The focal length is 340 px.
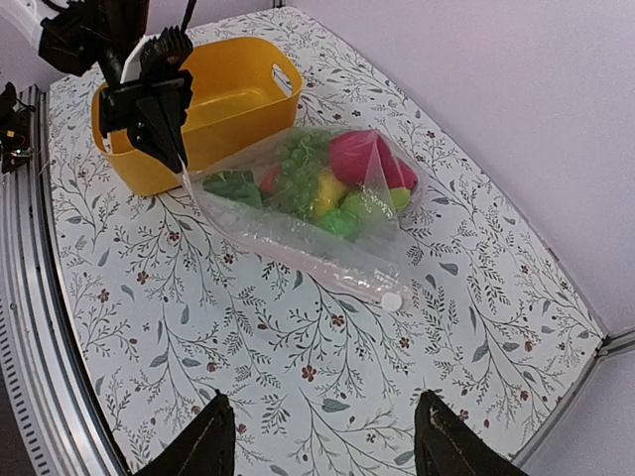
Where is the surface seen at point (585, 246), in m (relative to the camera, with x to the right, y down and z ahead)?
(0.450, 0.018, 0.447)

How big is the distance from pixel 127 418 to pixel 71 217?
12.58 inches

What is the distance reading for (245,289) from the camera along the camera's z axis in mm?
420

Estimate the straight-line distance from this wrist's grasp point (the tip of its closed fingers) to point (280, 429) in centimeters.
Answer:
30.3

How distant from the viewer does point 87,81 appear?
603 millimetres

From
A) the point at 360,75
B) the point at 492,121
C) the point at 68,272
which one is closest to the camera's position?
the point at 68,272

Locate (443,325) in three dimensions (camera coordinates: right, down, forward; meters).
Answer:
(0.165, 0.120, 0.420)

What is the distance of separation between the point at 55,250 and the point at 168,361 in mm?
266

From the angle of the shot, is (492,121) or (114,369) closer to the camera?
(114,369)

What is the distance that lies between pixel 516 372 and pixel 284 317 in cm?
33.4

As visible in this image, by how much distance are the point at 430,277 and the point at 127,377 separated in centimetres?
42.2

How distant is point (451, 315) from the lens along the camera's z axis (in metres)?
0.428

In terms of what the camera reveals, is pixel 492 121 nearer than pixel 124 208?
No

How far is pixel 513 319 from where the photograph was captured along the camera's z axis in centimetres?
43.2

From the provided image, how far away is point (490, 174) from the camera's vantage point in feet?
1.877

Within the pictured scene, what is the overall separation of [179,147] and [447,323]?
0.388 metres

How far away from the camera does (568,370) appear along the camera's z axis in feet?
1.302

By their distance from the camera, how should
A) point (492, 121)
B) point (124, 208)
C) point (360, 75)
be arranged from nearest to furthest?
point (124, 208)
point (492, 121)
point (360, 75)

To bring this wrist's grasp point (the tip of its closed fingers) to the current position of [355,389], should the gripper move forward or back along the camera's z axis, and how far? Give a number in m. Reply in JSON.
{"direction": "forward", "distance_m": 0.278}

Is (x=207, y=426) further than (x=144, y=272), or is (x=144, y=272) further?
(x=144, y=272)

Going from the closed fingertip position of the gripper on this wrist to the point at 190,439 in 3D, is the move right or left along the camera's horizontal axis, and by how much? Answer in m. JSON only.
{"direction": "left", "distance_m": 0.032}

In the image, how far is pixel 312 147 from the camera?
0.459m

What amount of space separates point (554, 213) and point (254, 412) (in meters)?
0.551

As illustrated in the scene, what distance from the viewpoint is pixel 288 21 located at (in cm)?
77.3

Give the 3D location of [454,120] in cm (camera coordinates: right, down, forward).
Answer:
(26.1, -22.1, 58.8)

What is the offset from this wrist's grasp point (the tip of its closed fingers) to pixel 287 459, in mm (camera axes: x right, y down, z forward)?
(-37, 201, 231)

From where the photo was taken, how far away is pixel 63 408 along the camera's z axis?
307mm
